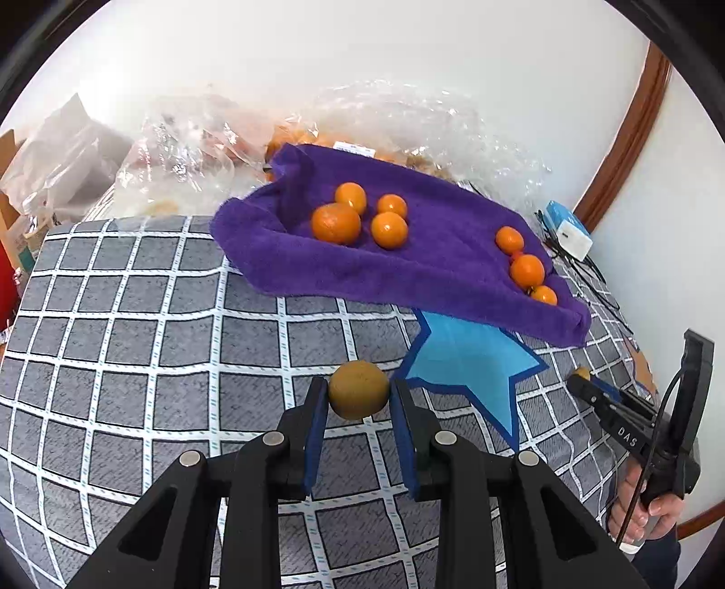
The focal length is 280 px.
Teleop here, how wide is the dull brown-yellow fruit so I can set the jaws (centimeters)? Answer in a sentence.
A grasp on the dull brown-yellow fruit requires a jaw opening of about 2.6 cm.
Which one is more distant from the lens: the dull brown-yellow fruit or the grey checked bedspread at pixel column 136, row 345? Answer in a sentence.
Between the dull brown-yellow fruit and the grey checked bedspread, the object deeper in the scene is the grey checked bedspread.
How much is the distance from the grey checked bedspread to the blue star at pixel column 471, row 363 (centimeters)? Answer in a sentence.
The blue star lies at a distance from the grey checked bedspread of about 23.7 cm.
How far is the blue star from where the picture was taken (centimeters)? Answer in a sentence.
The blue star has a depth from the camera of 20.0 cm.
